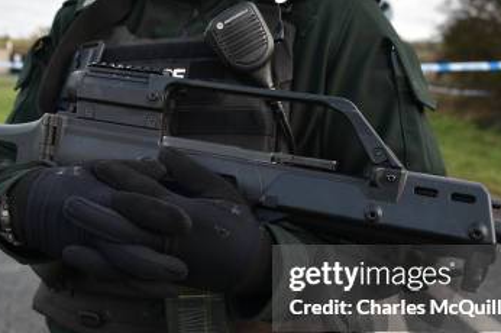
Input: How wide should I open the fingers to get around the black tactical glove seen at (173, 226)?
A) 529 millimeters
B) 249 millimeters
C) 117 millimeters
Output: C) 117 millimeters
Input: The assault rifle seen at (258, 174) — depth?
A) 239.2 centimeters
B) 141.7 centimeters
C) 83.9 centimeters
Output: C) 83.9 centimeters
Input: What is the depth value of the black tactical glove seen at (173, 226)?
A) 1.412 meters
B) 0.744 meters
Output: B) 0.744 meters
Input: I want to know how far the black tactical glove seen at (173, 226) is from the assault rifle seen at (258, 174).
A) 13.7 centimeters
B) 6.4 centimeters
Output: A) 13.7 centimeters
